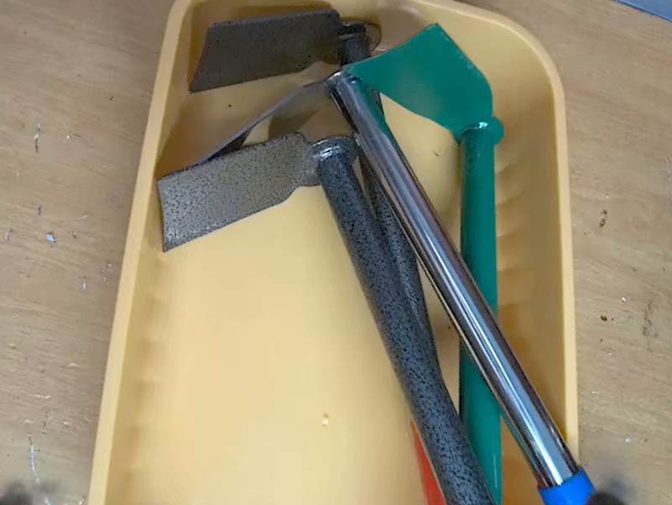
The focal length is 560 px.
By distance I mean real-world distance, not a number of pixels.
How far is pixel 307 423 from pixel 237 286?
0.089 metres

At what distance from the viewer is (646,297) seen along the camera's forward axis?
442 mm

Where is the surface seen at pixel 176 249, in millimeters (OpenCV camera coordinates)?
(-100, -3, 347)

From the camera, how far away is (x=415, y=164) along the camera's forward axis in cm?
40.6

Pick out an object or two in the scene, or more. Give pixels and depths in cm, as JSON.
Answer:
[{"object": "single yellow storage box", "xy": [255, 391], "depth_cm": 34.9}]

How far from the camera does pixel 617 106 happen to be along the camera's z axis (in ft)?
1.538

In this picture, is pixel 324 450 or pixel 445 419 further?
pixel 324 450

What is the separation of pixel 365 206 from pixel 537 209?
0.370 feet

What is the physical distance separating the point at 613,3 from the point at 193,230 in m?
0.402

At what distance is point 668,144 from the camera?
1.562 feet

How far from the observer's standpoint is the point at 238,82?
0.366 meters

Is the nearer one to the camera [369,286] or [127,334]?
[127,334]

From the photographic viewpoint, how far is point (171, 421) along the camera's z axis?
13.08 inches

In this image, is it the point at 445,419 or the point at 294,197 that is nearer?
the point at 445,419

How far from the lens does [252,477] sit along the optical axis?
1.120 feet

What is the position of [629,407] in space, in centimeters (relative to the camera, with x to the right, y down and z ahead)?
(20.3, 9.9, 42.3)

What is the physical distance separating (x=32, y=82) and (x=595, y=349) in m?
0.420

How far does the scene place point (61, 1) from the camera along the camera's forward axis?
35.6cm
